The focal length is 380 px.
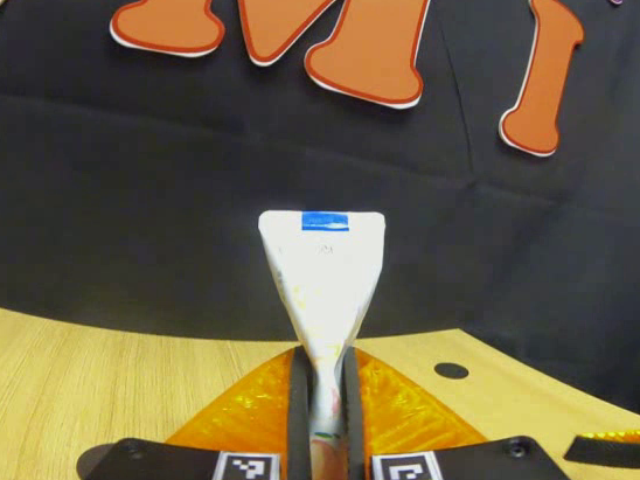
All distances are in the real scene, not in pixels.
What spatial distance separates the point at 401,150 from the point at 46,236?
1.530 feet

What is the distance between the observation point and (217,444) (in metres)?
0.079

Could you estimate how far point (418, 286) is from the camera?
0.598 m

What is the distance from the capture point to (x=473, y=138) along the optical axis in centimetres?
49.4

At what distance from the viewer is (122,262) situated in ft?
1.358

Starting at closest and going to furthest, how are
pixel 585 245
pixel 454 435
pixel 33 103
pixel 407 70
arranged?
pixel 454 435 → pixel 33 103 → pixel 407 70 → pixel 585 245

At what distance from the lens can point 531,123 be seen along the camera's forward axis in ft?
1.707

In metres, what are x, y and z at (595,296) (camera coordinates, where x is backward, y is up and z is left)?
(-0.758, -0.191, -0.692)

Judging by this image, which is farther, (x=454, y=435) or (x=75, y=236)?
(x=75, y=236)

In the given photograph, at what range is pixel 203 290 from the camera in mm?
473

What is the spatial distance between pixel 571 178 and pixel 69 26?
84.4 cm

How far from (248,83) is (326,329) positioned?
1.112 feet

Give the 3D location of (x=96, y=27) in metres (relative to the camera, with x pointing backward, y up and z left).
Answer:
(-0.273, 0.236, 0.235)

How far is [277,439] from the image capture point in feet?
0.267

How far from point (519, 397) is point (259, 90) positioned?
61.3 centimetres

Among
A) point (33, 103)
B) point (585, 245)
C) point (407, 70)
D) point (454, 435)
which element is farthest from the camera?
point (585, 245)

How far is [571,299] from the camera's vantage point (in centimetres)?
74.8

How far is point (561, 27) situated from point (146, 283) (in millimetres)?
806

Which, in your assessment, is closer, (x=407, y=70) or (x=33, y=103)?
(x=33, y=103)

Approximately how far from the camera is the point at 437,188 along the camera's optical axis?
51.2 cm

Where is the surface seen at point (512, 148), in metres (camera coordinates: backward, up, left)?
(-0.529, 0.158, -0.311)

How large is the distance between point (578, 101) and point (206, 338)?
799 millimetres
